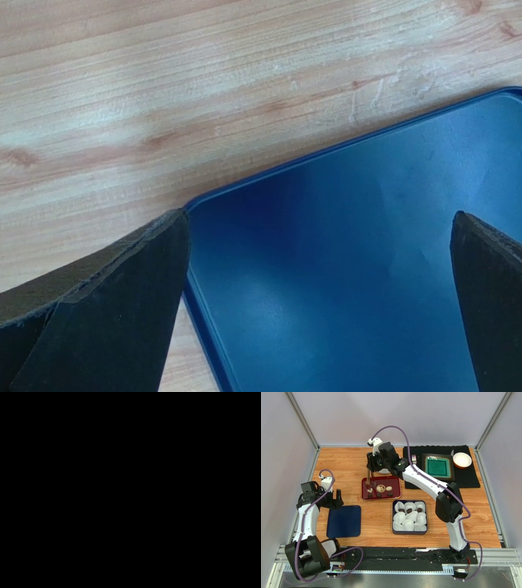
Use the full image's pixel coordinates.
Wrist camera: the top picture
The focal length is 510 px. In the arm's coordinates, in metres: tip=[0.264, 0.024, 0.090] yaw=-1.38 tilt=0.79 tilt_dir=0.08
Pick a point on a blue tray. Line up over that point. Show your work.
Blue tray: at (377, 276)
Going straight down, the gripper lands at: (300, 189)
Gap right in the image ≈ 0.038 m
Gap up in the image ≈ -0.043 m
Image right, in the arm's axes = (cos(yaw), sin(yaw)) = (cos(-1.38), sin(-1.38)) = (0.190, -0.982)
Image up, in the arm's axes = (-sin(yaw), cos(yaw)) = (0.982, 0.190)
Move = gap right × image right + gap up × image up = 0.038 × (0.190, -0.982) + (-0.043) × (0.982, 0.190) = (-0.035, -0.045) m
New position = tip + move = (0.264, 0.024) + (-0.035, -0.045) = (0.229, -0.021) m
Distance to move = √((-0.035)² + (-0.045)²) = 0.057 m
Lined up to begin with (within 0.02 m)? 0.057 ≥ 0.02, so no
